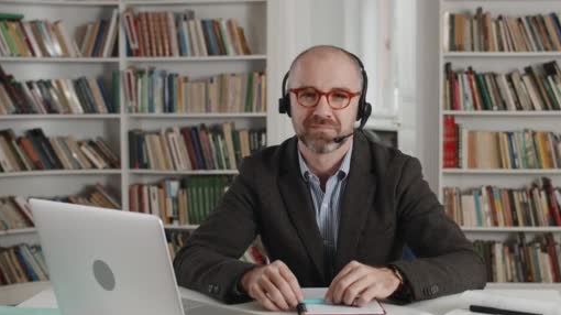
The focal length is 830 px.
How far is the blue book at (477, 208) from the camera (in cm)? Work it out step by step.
Edge pixels: (477, 190), (479, 226)
Actual size ≈ 21.2 cm
Size in pixels = √((479 − 477)² + (226 − 190)²) = 36 px
Distance = focal length × actual size / size in pixels = 830 × 21.2 / 36 = 488.8 cm
